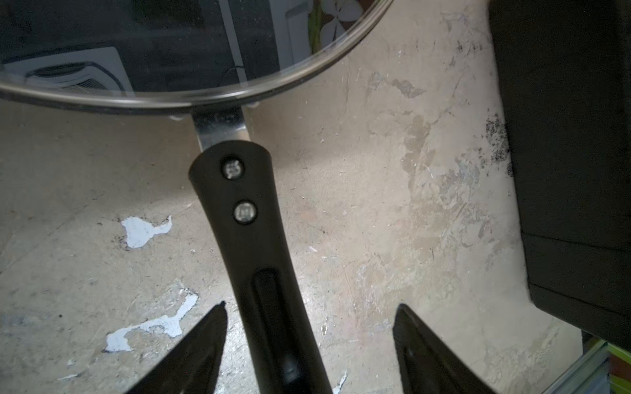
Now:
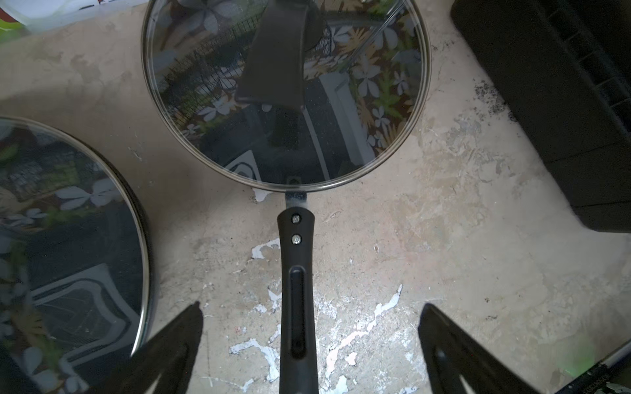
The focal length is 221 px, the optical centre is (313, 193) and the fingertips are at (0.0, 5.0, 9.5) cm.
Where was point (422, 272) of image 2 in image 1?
[374, 357]
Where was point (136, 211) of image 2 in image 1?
out of view
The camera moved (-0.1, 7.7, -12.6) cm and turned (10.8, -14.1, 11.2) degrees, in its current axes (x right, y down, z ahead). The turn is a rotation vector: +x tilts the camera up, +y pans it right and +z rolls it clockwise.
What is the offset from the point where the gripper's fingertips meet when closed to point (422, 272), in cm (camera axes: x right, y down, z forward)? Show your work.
Match in image 1: (374, 357)
Lens distortion: small
Corrected for the turn = (374, 357) rotated by (-10.8, 14.1, -11.2) degrees = (507, 438)
Disparity in y = 438 - 272 = 166 px
Pixels from centre = 438 - 193 = 245 px
Depth = (focal length · move down - pixels from centre · move ahead) / disparity = (221 · 7.7 - 245 · (-12.6)) / 166 = (1701.7 - (-3087)) / 166 = 4788.7 / 166 = 28.8 cm
Right of the camera ≈ 14.3 cm
Down from the camera ≈ 9.6 cm
From the fingertips = (right, down, depth) - fingertips = (14.3, 9.6, 28.8) - (0.0, 5.0, 9.5) = (14.3, 4.6, 19.3) cm
If I closed now, would that point be between the fingertips? no
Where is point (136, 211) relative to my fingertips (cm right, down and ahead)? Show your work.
Match in image 1: out of view, so can't triangulate
Depth ≈ 19.9 cm
Right of the camera = (x - centre x) · depth / focal length = (136 - 313) · 19.9 / 221 = -15.9 cm
Down from the camera = (y - centre y) · depth / focal length = (211 - 193) · 19.9 / 221 = 1.6 cm
From the fingertips = (right, down, depth) - fingertips = (-15.9, 1.6, 19.9) - (0.0, 5.0, 9.5) = (-15.9, -3.4, 10.4) cm
If I closed now, would that point be between the fingertips? no
